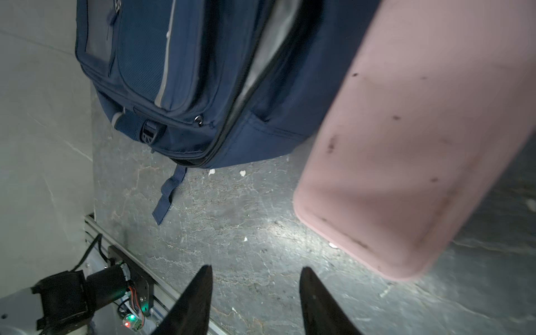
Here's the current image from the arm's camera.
Question: If this photo were rotated 180 degrees, would the pink case at column 430, row 120 end up right of centre?
Answer: no

Question: Tapping the pink case at column 430, row 120 on its right edge sends it which way, away from the centre or toward the centre of the image?
Answer: toward the centre

